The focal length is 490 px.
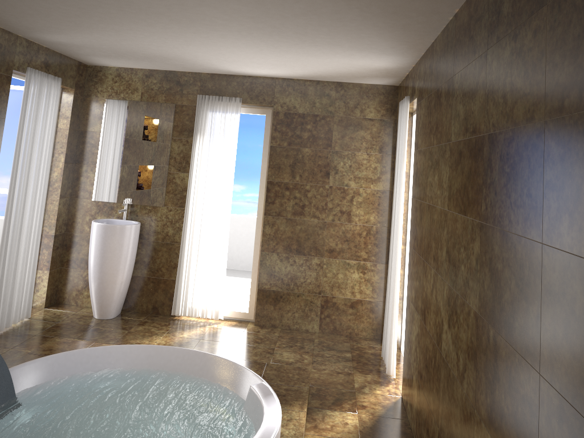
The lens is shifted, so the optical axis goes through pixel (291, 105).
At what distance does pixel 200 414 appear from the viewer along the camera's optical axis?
9.64 feet

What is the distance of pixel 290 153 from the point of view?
16.6 ft

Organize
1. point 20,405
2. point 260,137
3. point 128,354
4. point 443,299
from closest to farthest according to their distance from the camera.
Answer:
point 443,299, point 20,405, point 128,354, point 260,137

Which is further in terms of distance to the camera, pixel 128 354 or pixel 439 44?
pixel 128 354

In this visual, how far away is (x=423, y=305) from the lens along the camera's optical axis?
3.03m

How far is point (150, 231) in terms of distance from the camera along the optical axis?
5075 mm

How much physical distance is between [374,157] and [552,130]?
3.61 metres

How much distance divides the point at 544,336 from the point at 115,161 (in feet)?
15.1

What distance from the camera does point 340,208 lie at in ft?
16.2

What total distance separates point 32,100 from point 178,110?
1.39 meters

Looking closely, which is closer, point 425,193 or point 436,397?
point 436,397

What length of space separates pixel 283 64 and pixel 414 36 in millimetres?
1533

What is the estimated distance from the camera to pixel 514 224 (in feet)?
5.40

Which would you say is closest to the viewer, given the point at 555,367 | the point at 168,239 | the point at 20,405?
the point at 555,367

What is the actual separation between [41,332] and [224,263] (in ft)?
5.53

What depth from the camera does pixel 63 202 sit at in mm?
5074

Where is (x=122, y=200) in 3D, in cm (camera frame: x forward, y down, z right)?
(513, 99, -177)

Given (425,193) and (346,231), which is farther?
(346,231)

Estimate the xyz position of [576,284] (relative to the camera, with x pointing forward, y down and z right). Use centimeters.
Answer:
(121, 44, 70)

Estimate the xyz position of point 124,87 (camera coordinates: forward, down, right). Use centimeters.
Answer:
(530, -19, -181)

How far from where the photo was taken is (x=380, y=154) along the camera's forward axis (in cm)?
499

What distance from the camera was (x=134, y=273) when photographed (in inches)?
198

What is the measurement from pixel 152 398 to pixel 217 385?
447mm
